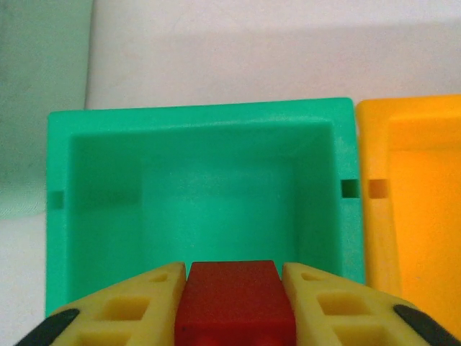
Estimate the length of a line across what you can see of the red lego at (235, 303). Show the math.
True size ≈ 2.9 cm
Edge pixels: (179, 303), (289, 303)
Size in the image = 289 - 179 = 110 px
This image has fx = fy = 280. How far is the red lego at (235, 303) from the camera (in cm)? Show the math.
Distance from the camera = focal length × true size / size in the image = 280 × 2.9 / 110 = 7.4 cm
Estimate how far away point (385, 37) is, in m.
0.187
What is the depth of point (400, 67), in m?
0.185
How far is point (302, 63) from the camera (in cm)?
18.8
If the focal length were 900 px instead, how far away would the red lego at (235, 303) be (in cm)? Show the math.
Distance from the camera = focal length × true size / size in the image = 900 × 2.9 / 110 = 23.7 cm
